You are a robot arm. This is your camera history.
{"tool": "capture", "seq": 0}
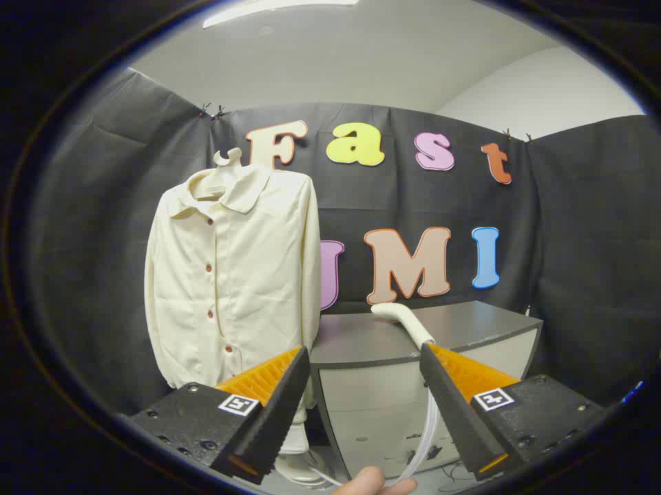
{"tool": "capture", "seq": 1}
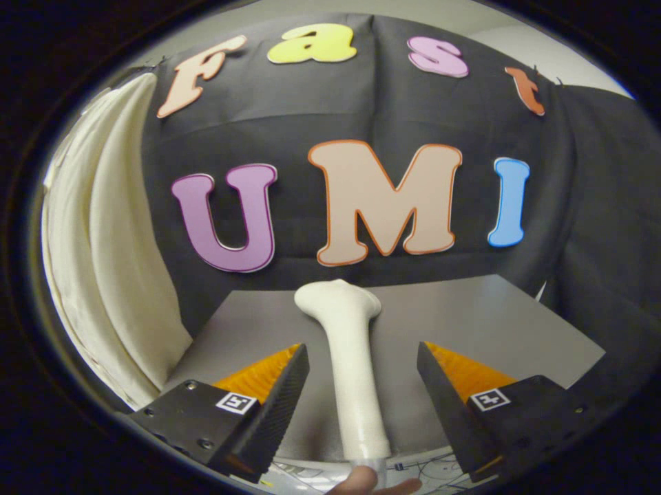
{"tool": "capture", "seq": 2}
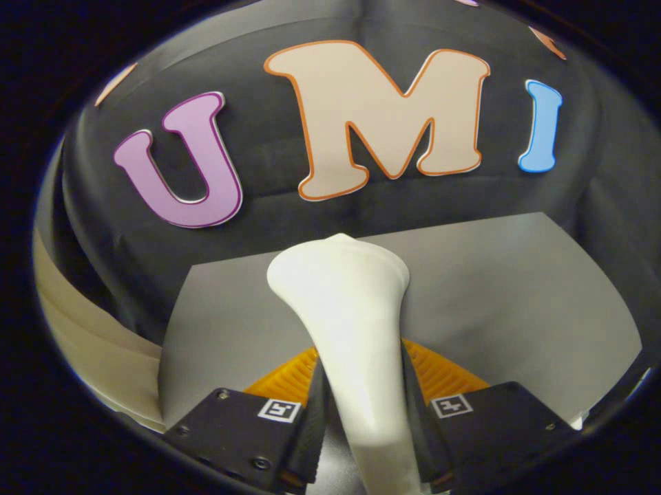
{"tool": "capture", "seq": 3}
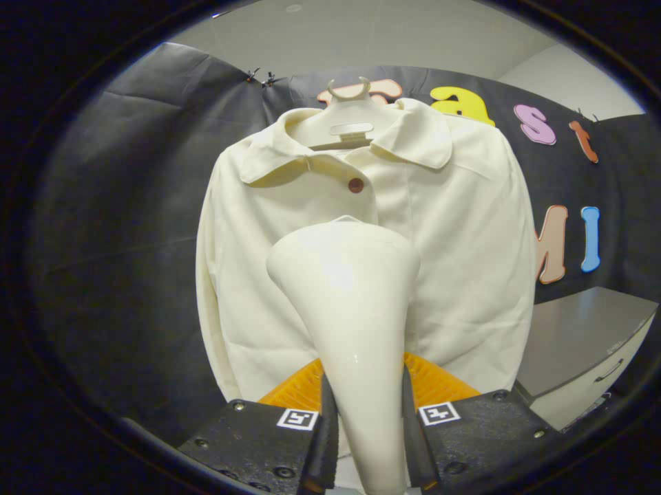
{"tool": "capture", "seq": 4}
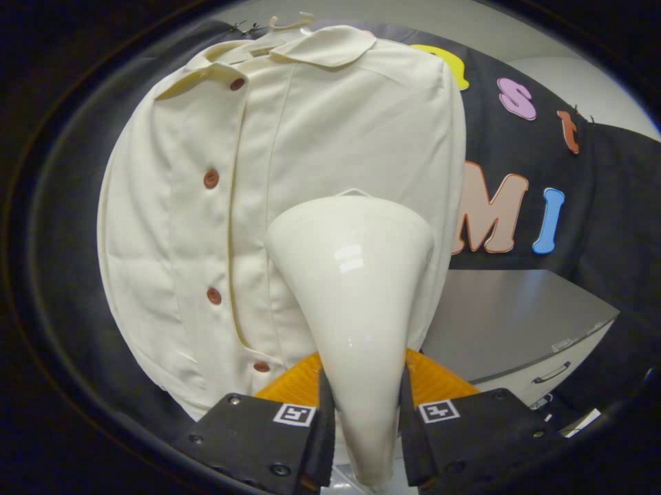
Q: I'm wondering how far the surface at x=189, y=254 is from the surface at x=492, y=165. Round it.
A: 72 centimetres
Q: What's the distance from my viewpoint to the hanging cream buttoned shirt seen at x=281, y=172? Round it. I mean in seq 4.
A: 14 centimetres
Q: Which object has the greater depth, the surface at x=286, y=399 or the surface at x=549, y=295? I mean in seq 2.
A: the surface at x=549, y=295
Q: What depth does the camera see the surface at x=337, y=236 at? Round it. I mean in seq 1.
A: 49 centimetres
